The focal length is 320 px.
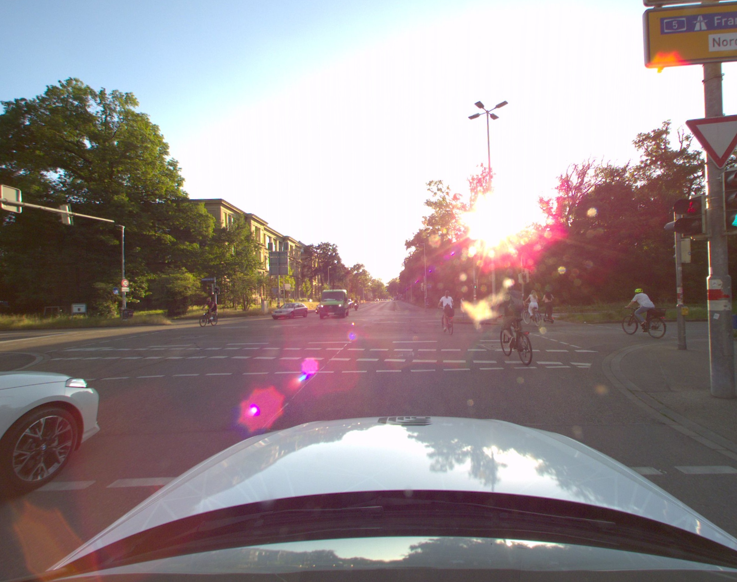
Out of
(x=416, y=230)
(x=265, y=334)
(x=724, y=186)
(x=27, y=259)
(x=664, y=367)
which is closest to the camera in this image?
(x=724, y=186)

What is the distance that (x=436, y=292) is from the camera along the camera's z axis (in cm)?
4130

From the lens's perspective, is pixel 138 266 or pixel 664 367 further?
pixel 138 266

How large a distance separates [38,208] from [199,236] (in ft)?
93.4

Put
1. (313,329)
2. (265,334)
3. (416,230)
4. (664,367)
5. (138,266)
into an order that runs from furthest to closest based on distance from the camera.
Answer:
(416,230)
(138,266)
(313,329)
(265,334)
(664,367)

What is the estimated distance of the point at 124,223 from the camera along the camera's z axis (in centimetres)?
3802

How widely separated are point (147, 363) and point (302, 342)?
4387 millimetres

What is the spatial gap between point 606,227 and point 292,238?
212ft

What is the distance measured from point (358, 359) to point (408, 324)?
997 cm

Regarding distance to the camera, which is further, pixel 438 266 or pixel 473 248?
pixel 438 266

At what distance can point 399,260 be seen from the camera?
156ft

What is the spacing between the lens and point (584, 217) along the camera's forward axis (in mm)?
29467

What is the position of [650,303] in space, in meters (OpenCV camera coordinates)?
(9.62, 0.42, 10.09)

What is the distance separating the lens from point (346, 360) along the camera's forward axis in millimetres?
8097

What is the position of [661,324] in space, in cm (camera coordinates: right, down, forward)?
(976, 111, 982)

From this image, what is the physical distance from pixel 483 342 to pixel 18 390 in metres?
9.86

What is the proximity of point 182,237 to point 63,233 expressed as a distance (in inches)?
552

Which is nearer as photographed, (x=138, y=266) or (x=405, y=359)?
(x=405, y=359)

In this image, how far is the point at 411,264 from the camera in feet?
150

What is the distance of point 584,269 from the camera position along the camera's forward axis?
1357 inches

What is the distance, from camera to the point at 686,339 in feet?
31.1

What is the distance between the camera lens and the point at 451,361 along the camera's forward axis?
748cm

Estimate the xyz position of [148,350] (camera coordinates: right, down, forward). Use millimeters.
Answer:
(-7400, 2023, 11846)
